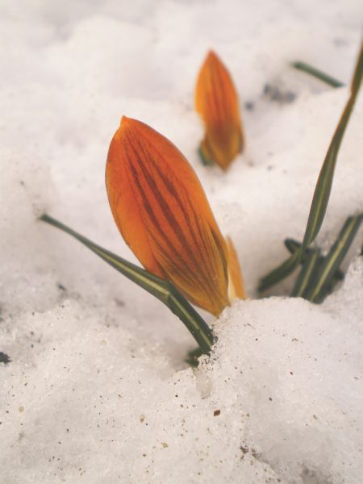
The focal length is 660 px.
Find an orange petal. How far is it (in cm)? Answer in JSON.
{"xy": [165, 214], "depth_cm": 10.6}
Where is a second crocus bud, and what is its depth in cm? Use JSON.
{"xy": [219, 113], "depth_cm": 14.9}
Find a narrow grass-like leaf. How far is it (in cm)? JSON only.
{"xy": [150, 286], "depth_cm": 11.1}
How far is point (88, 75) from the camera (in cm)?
17.8
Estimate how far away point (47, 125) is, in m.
0.17
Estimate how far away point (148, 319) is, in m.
0.14
